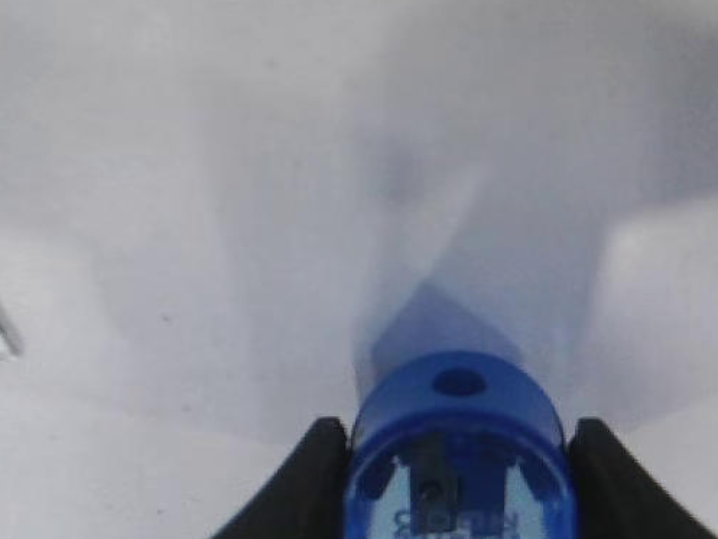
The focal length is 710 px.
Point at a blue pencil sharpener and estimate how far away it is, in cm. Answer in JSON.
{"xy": [463, 500], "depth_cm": 9.7}
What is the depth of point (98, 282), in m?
0.112
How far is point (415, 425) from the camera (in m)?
0.095
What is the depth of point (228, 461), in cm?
13.1
